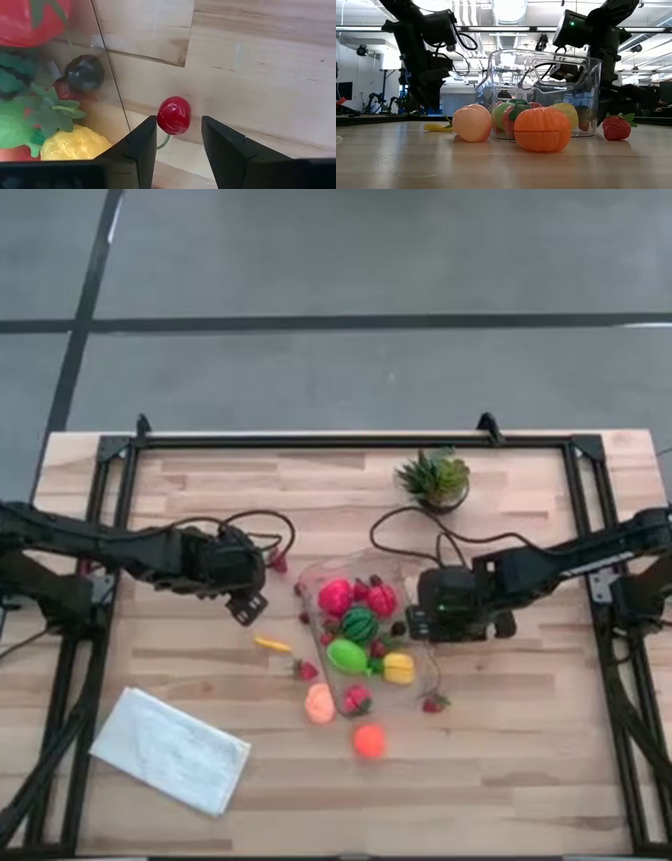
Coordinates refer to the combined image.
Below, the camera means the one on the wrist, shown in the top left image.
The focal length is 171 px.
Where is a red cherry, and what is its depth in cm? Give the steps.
Pixel: (174, 115)
Endpoints: (173, 96), (173, 135)
Span in the image = 135 - 96 = 39 px
Real span ≈ 2.4 cm
Distance from the camera = focal length · real span / span in the image = 171 · 2.4 / 39 = 10.5 cm
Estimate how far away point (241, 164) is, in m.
0.06
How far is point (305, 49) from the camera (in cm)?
8.4
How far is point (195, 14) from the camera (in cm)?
9.3
